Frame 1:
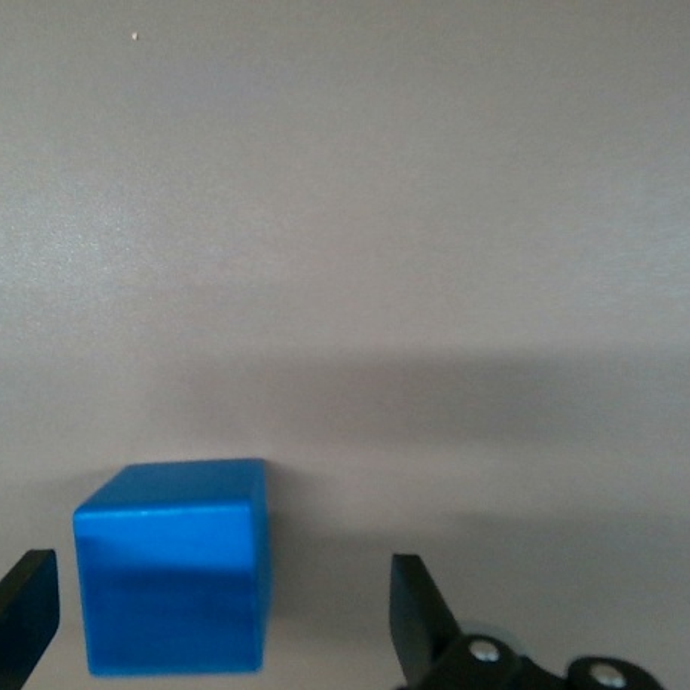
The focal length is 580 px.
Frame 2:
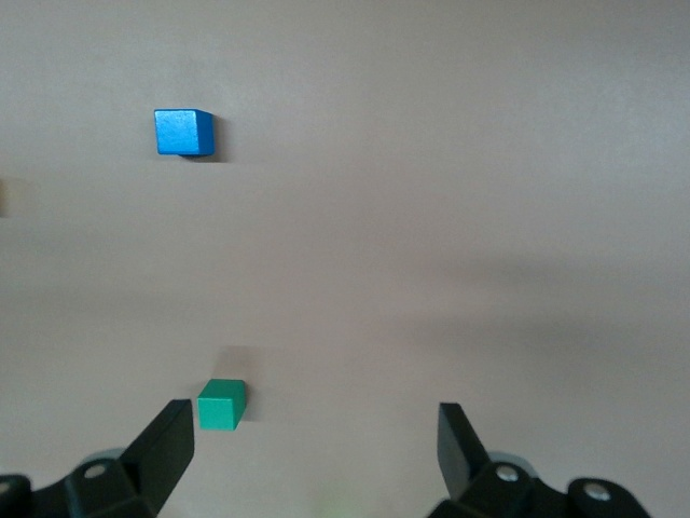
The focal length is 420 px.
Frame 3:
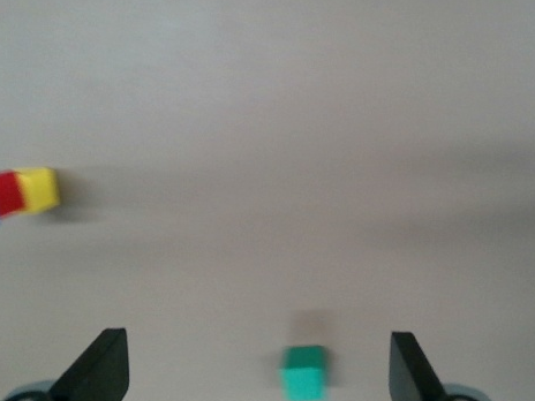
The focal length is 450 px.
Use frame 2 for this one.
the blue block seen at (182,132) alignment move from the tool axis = Left: 17.4 centimetres / up: 16.7 centimetres
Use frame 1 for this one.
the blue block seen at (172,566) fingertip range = 1.7 centimetres
